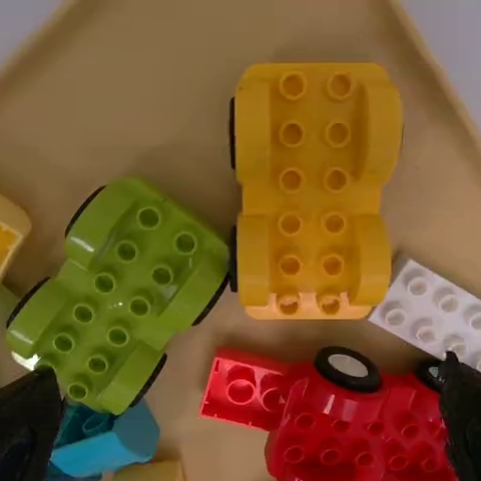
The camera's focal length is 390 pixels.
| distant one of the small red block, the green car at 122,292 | the small red block |
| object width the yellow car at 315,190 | 5.1 cm |
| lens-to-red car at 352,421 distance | 14.7 cm |
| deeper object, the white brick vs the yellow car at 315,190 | the white brick |
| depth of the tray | 15.4 cm |
